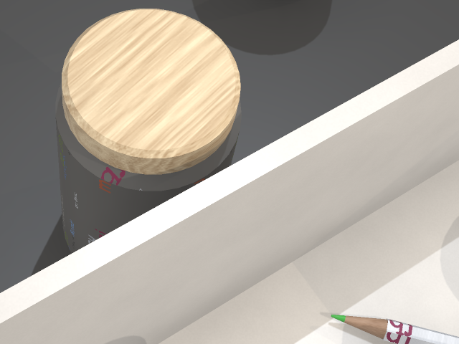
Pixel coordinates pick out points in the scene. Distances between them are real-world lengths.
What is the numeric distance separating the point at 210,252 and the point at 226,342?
75 mm

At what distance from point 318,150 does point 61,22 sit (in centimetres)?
19.8

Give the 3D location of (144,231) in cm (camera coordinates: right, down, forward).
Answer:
(-2.6, 1.8, 30.3)

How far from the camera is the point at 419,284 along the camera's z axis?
0.434 meters

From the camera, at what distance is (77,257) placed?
0.296m

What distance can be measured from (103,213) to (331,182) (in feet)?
0.278

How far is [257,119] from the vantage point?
46.8 cm

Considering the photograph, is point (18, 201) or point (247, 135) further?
point (247, 135)

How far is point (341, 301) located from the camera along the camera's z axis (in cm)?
42.6

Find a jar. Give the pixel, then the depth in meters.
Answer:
[141,117], 0.325 meters

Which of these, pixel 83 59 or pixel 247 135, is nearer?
pixel 83 59

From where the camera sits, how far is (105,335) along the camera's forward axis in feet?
1.163

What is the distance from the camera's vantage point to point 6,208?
431 millimetres

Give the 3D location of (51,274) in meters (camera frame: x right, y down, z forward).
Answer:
(-0.052, 0.030, 0.293)

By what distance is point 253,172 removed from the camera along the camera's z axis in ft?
1.040

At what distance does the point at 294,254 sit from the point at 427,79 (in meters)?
0.113

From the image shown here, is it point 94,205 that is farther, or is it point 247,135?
point 247,135

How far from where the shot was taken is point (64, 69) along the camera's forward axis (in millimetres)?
332
